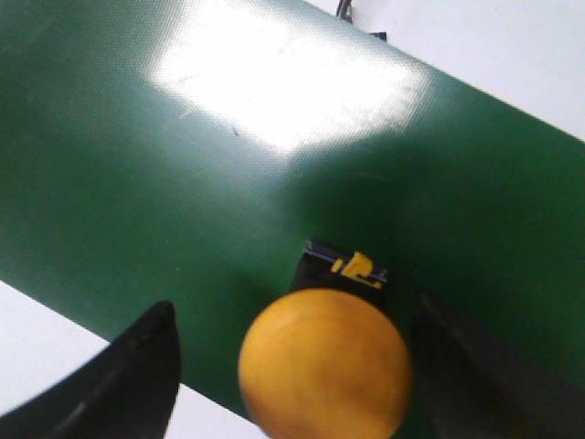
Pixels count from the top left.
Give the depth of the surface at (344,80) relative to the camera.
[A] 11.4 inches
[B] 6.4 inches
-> B
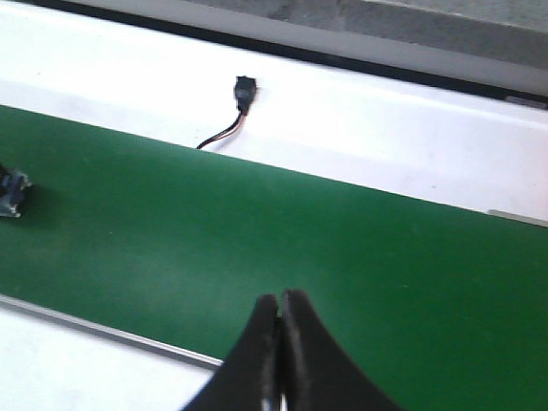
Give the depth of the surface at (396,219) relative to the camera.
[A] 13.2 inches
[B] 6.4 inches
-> A
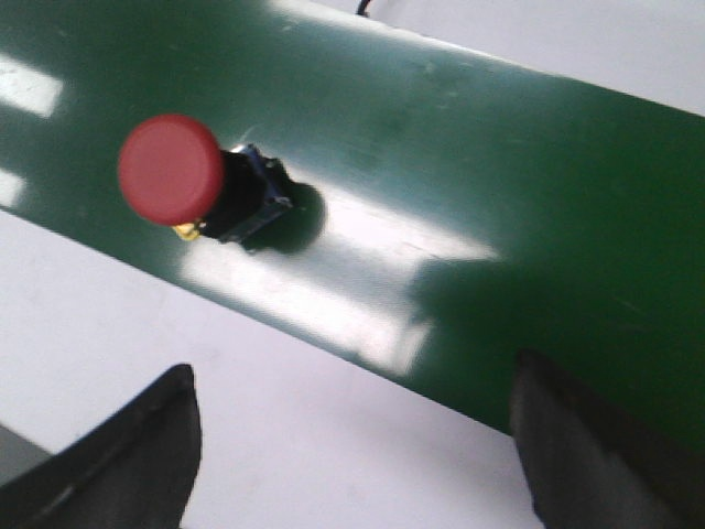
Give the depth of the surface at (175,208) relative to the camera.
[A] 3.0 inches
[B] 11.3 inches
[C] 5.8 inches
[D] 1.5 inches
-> C
